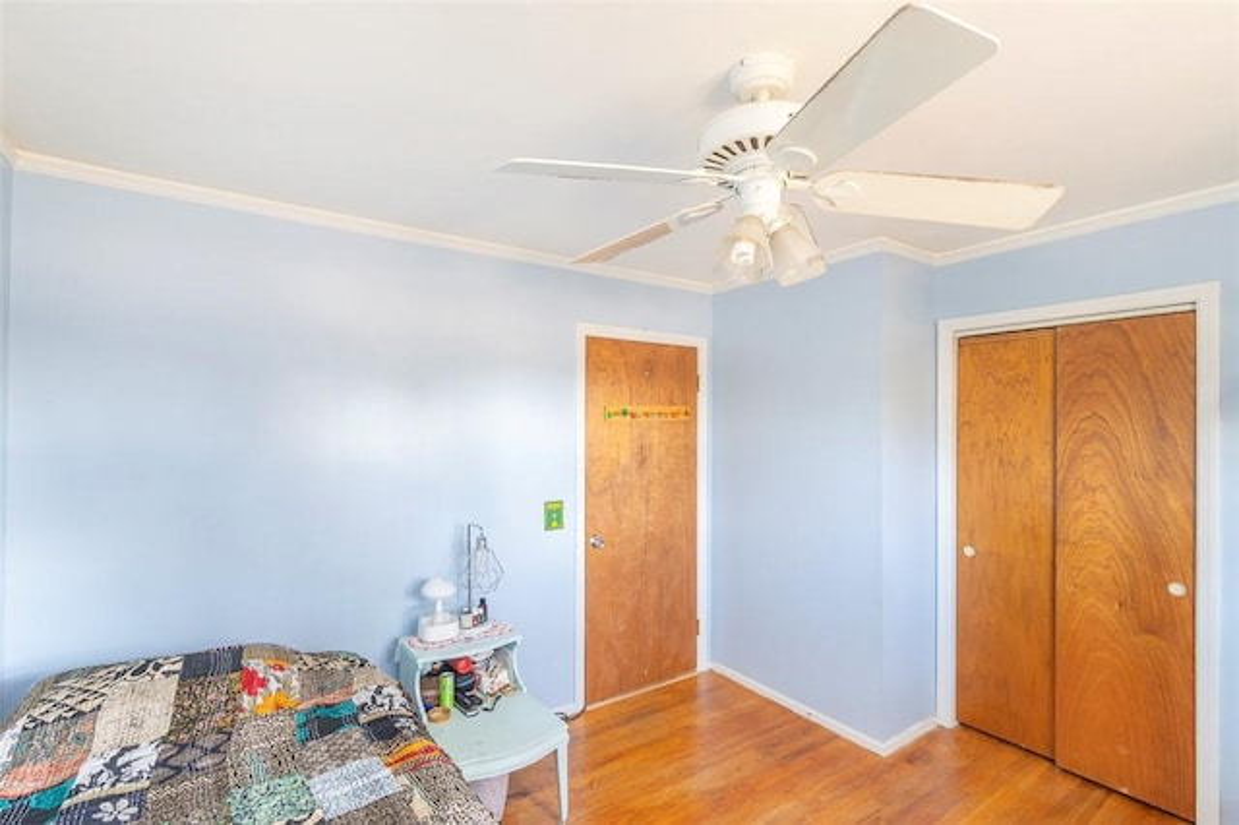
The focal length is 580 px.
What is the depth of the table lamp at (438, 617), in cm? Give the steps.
Edges: (437, 577), (437, 643)
Actual span ≈ 27.3 cm
Span in pixels = 643 - 577 = 66 px
Distance from the camera = focal length * actual span / span in pixels = 580 * 27.3 / 66 = 239.9 cm
